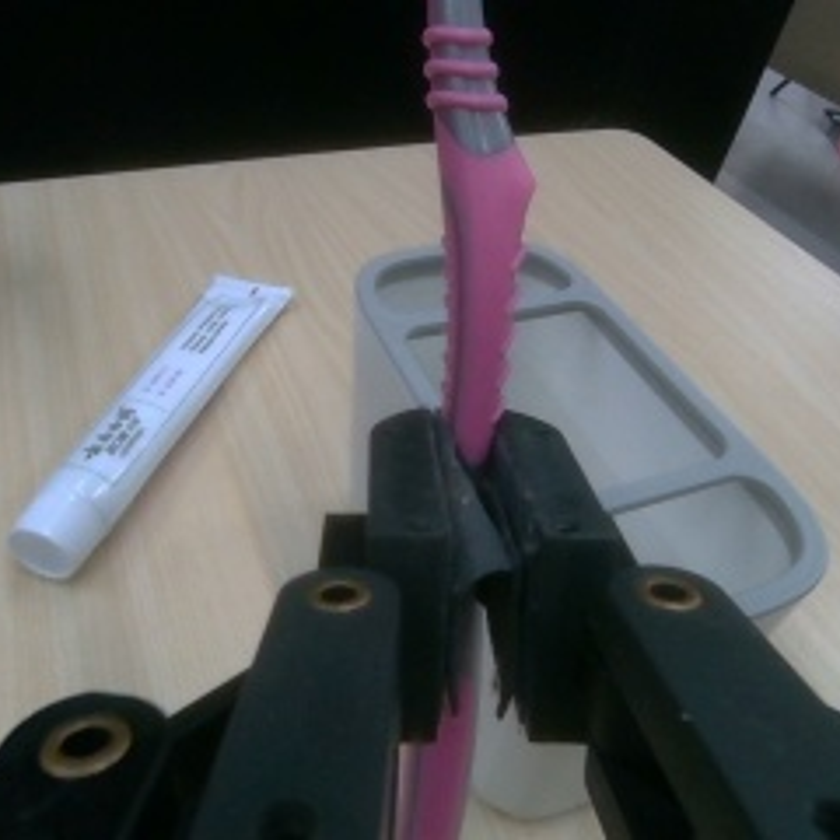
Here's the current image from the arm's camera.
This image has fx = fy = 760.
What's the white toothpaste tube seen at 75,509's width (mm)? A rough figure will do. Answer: 27 mm
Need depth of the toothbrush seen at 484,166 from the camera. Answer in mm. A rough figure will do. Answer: 84 mm
